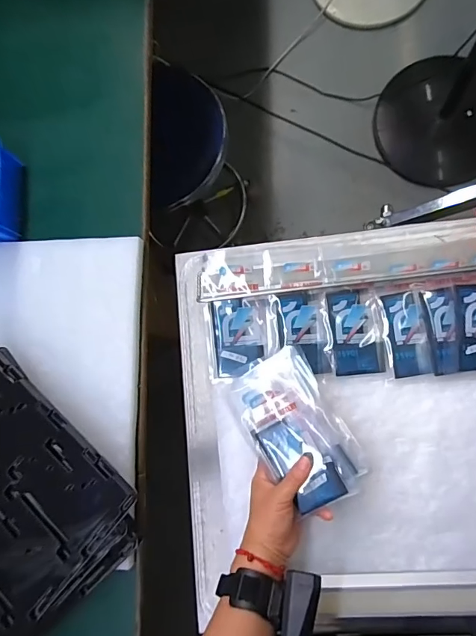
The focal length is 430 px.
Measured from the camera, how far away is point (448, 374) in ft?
1.673

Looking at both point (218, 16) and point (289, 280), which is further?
point (218, 16)

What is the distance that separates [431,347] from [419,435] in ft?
0.351

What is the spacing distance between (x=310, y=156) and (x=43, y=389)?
1.008m

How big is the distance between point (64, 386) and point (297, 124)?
1022mm

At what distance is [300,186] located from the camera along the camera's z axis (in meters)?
1.289

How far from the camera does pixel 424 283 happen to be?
1.706 ft

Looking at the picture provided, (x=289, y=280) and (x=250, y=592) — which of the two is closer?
(x=250, y=592)

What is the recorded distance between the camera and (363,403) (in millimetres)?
527

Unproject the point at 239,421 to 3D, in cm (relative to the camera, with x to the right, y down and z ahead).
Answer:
(0.2, 12.4, 51.2)

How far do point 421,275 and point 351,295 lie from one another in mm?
85

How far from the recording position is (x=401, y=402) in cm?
52.1

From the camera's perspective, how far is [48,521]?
49.9cm

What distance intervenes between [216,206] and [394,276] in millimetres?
794

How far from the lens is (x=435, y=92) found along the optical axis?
1213 millimetres

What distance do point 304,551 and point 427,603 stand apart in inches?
5.91

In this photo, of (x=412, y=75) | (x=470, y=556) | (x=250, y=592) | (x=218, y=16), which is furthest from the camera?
(x=218, y=16)

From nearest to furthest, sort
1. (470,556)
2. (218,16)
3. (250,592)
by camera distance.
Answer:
(250,592) → (470,556) → (218,16)

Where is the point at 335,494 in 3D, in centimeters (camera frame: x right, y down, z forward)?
(10.8, 19.6, 47.1)

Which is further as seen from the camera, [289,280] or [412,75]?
[412,75]

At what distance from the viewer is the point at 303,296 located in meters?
0.543

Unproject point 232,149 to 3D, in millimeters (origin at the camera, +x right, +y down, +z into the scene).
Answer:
(-17, -500, 1296)

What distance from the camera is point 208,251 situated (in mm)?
599
